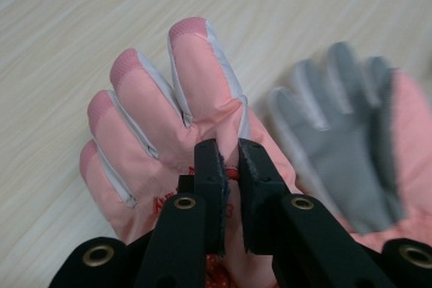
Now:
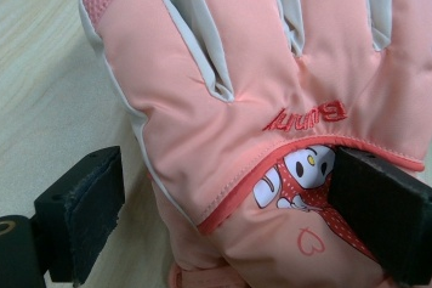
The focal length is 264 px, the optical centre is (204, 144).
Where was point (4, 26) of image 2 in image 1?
[272, 77]
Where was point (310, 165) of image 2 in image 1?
out of view
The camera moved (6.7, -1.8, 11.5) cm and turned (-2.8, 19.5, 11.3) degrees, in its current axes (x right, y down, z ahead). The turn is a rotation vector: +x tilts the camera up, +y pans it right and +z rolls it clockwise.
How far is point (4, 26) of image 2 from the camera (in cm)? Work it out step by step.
Same point in image 1: (272, 77)
Lens distortion: small
Without the rotation = (272, 77) rotated by (2.8, -19.5, -11.3) degrees = (166, 61)
Parallax in x = 166 - 4 = 162 px
Pixels from centre = 166 - 204 = -38 px
Depth = (focal length × move right - pixels from centre × move ahead) / parallax = (264 × 6.7 - (-38) × 11.5) / 162 = (1768.8 - (-437)) / 162 = 2205.8 / 162 = 13.6 cm
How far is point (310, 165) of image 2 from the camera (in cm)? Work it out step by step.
Same point in image 1: out of view, so can't triangulate
Depth by eye ≈ 8.4 cm
